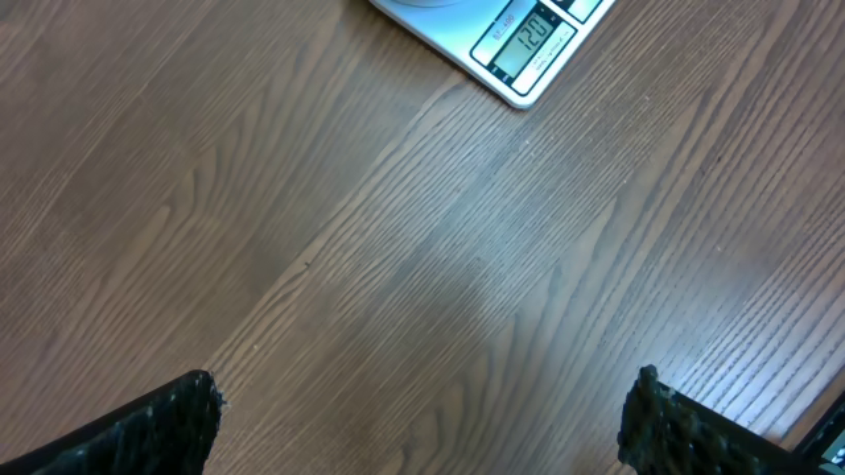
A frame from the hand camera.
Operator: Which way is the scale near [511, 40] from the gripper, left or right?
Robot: Should be right.
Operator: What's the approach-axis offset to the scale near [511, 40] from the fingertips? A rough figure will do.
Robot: Looks like 29 cm.
